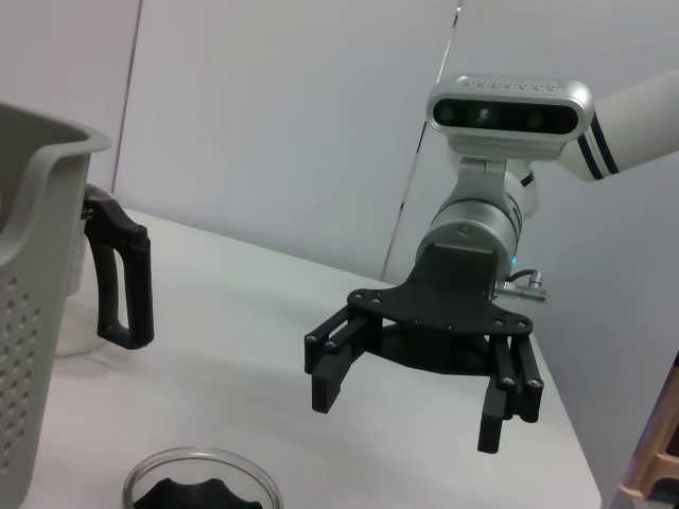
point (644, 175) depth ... 78.3 centimeters
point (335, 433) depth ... 47.0 centimeters
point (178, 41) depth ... 81.8 centimeters
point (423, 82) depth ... 79.7 centimeters
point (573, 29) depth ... 75.7 centimeters
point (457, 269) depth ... 35.9 centimeters
